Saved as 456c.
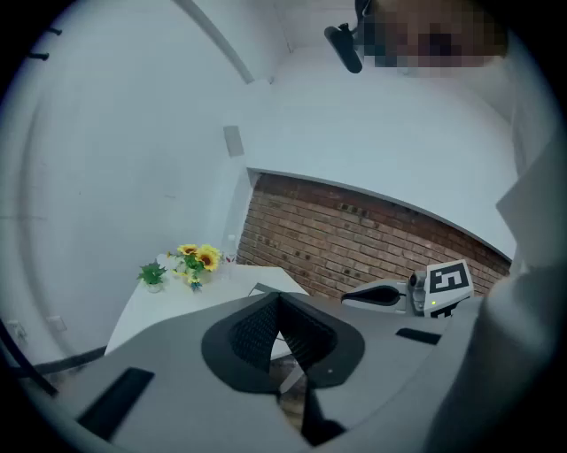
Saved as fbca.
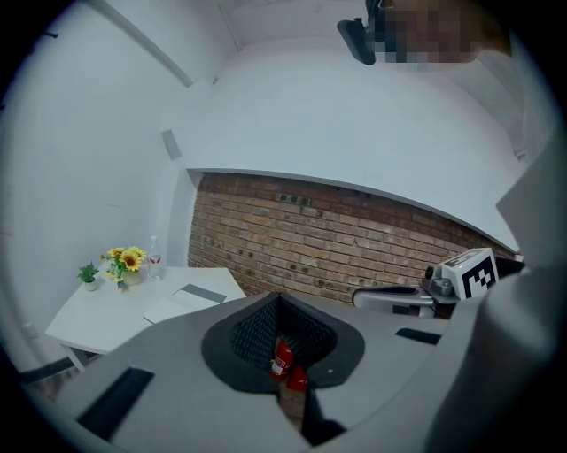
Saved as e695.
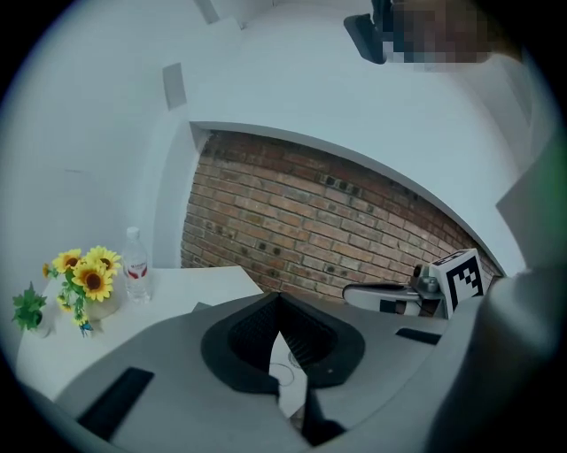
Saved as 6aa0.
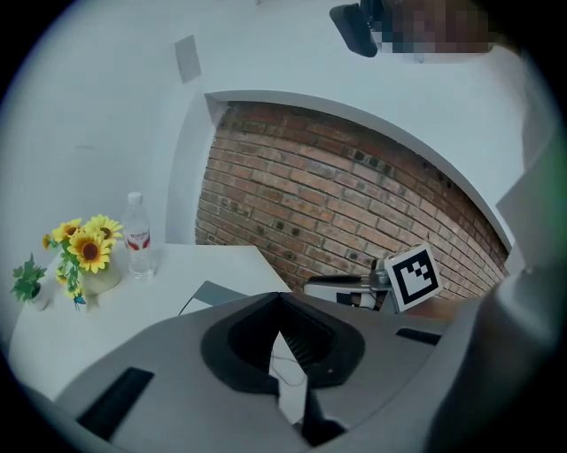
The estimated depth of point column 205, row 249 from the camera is 19.4 inches.
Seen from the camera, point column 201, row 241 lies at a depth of 30.1 inches.
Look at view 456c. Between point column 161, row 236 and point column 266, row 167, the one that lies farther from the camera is point column 266, row 167.
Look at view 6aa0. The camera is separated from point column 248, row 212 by 25.5 inches.
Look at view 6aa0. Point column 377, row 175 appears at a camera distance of 18.8 inches.
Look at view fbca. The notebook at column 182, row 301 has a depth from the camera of 17.4 inches.
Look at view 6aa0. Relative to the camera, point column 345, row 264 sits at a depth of 22.8 inches.
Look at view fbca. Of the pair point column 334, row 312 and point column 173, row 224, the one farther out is point column 173, row 224.
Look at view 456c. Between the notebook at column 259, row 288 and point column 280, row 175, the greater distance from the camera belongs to point column 280, row 175.
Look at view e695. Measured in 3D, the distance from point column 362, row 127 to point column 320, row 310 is 25.5 inches.
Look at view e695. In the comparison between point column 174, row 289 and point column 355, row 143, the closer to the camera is point column 174, row 289.
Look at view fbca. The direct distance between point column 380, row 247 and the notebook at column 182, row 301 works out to 42.1 inches.
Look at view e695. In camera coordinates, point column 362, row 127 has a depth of 16.5 inches.
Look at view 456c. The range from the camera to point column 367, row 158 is 26.5 inches.
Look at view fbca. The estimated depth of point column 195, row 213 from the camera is 39.1 inches.
